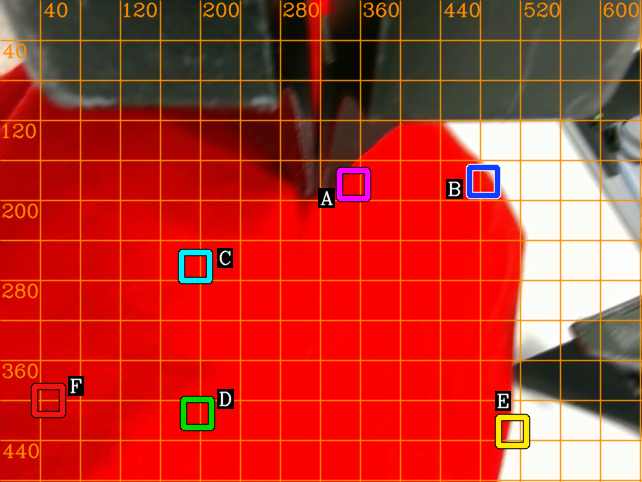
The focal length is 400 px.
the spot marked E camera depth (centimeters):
22.8
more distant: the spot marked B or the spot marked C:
spot marked B
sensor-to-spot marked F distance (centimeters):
9.0
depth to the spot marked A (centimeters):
15.6
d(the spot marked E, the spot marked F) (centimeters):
23.8
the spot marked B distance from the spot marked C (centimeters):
15.7
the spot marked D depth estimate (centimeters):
10.6
